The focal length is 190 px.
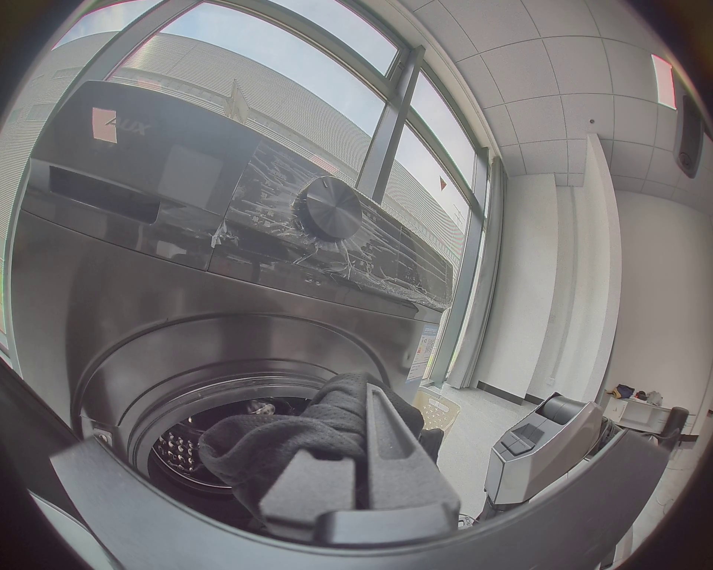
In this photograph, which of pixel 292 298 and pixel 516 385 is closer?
pixel 292 298

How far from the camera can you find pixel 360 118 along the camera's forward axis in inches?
36.07

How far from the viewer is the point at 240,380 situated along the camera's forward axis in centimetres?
15.1

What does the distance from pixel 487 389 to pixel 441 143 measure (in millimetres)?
2458

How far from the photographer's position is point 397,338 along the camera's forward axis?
0.273 m

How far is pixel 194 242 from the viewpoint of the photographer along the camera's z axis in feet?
0.362

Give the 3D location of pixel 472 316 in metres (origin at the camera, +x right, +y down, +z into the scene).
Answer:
(1.179, 0.328, 1.765)

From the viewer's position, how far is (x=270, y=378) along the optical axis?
0.554 ft

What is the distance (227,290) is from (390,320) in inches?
7.72

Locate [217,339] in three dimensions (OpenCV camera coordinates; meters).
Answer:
(-0.116, 0.046, 0.137)

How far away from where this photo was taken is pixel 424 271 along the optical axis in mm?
293

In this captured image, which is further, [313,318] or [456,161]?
[456,161]

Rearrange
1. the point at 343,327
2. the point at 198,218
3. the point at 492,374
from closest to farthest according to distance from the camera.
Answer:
the point at 198,218 < the point at 343,327 < the point at 492,374

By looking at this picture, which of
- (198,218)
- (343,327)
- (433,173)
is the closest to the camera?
(198,218)

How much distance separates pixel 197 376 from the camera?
127 millimetres

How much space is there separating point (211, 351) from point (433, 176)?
1.685 meters

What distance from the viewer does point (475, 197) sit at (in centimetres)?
181.3

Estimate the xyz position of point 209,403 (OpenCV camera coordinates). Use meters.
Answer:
(-0.131, 0.108, 0.130)

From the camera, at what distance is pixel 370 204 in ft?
0.711

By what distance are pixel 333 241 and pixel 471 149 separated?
2588mm

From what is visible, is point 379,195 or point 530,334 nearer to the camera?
point 379,195

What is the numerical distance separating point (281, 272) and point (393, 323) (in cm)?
16.7

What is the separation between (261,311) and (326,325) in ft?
0.223
